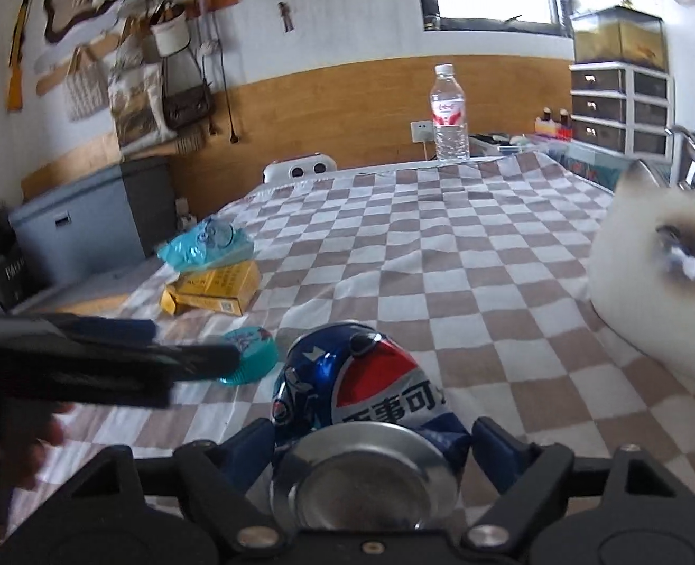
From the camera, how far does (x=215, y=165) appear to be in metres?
1.521

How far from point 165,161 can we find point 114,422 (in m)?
1.530

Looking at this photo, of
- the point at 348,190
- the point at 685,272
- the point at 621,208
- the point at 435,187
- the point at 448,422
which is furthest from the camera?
the point at 348,190

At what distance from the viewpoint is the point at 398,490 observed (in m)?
0.102

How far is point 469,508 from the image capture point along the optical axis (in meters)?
0.137

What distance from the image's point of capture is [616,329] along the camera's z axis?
0.717 ft

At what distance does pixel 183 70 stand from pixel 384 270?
4.890 feet

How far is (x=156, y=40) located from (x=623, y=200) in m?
1.699

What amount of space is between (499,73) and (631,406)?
4.960ft

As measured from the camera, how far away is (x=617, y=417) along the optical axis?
159mm

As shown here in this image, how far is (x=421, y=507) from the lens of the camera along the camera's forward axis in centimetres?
10.0

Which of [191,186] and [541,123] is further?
[191,186]

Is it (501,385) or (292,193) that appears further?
(292,193)

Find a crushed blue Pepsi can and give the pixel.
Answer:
(362, 382)

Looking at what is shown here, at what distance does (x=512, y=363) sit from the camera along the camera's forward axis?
0.216 m

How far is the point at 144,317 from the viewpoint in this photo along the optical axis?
0.363 metres

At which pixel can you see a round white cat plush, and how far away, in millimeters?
(684, 288), 161 millimeters

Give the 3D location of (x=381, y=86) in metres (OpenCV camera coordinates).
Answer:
(0.117, -0.752, 1.369)

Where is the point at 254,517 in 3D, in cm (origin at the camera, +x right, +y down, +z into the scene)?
(-1.7, 4.1, 6.0)
